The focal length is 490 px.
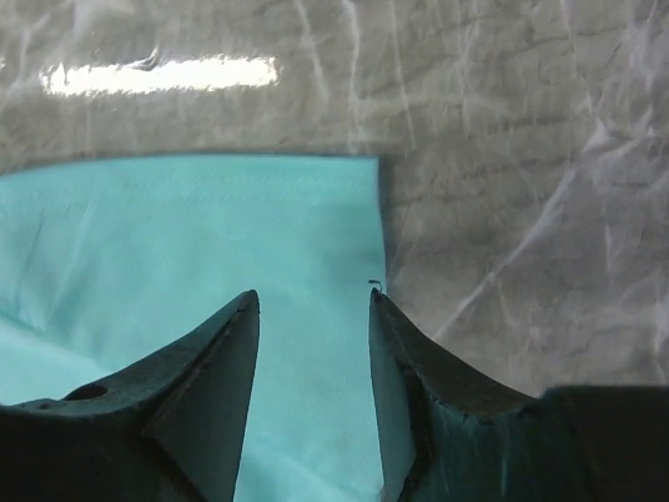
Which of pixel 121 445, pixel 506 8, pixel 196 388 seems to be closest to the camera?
pixel 121 445

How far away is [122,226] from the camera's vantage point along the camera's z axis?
0.19 meters

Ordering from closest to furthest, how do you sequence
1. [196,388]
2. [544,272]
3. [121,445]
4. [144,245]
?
[121,445]
[196,388]
[544,272]
[144,245]

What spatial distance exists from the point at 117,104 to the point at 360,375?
0.14 m

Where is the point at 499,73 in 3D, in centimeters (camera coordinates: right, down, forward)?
(5.0, -5.4, 14.7)

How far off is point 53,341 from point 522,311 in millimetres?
191

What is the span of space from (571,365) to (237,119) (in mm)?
146

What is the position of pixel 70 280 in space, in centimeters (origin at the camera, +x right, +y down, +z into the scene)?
(-10.9, 1.2, 20.1)

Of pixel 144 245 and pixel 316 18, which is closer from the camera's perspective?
pixel 316 18

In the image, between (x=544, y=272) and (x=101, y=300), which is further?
(x=101, y=300)

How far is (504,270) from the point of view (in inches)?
6.62

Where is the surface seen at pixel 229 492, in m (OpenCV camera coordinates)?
(-0.024, 0.054, 0.110)

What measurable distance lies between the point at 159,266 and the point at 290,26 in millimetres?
103

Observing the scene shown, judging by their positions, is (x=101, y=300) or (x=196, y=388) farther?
(x=101, y=300)

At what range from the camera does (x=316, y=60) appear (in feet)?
0.51

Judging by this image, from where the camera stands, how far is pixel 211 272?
0.19 m

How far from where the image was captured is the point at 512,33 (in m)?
0.14

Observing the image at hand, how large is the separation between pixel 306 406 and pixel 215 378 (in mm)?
114

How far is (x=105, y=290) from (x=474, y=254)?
0.15 metres

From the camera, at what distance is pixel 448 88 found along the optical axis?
152 mm

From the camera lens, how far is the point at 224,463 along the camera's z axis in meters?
0.10

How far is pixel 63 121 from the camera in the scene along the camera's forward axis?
0.18 metres

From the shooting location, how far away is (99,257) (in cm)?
19.7
